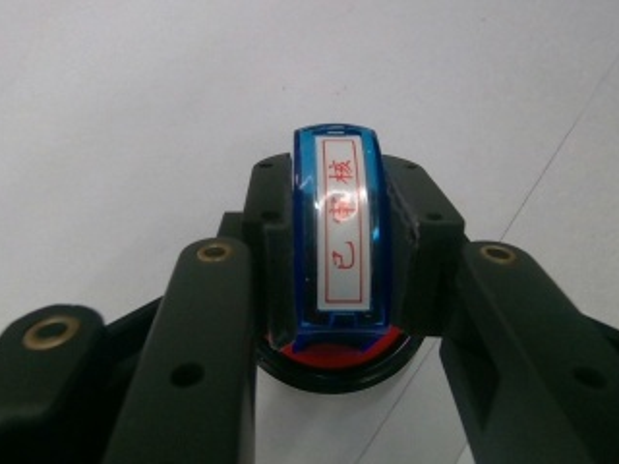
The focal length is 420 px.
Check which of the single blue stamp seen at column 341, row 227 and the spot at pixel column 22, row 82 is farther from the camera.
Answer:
The spot at pixel column 22, row 82 is farther.
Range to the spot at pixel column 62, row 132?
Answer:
It's roughly 16.4 centimetres from the lens.
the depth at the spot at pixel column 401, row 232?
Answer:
I'd say 9.3 centimetres.
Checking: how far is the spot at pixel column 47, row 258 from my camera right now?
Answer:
The spot at pixel column 47, row 258 sits about 14.5 centimetres away.
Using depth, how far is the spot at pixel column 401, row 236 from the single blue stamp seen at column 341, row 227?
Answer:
approx 1.4 centimetres
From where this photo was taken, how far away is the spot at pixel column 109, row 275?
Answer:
That's 14.4 centimetres.
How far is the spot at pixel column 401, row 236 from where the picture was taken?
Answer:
Maybe 9.3 centimetres.
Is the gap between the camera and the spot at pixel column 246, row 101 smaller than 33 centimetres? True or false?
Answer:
true
